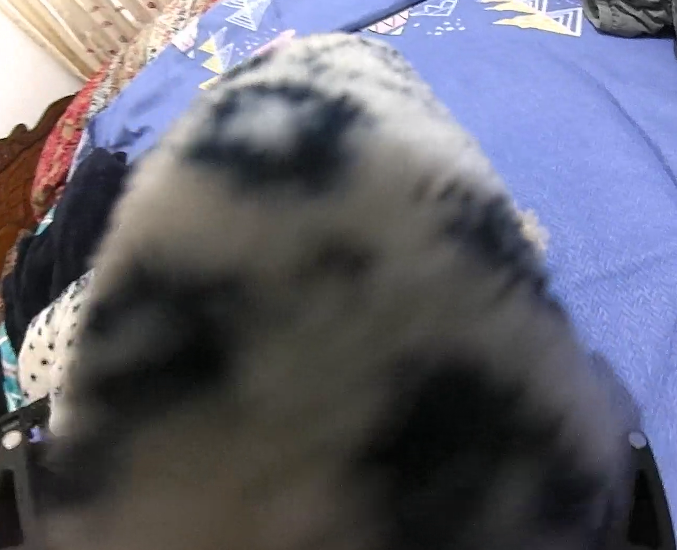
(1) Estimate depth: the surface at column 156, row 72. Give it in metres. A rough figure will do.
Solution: Approximately 0.48 m.
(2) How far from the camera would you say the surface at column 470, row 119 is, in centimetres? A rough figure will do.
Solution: Approximately 15 cm.
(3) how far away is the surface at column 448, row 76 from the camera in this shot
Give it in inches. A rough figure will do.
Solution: Approximately 7 in.
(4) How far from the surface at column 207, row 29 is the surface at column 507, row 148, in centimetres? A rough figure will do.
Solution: Approximately 55 cm.
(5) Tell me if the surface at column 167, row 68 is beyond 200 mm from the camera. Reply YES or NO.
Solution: YES.
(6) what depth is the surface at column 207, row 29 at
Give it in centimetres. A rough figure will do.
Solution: Approximately 41 cm.
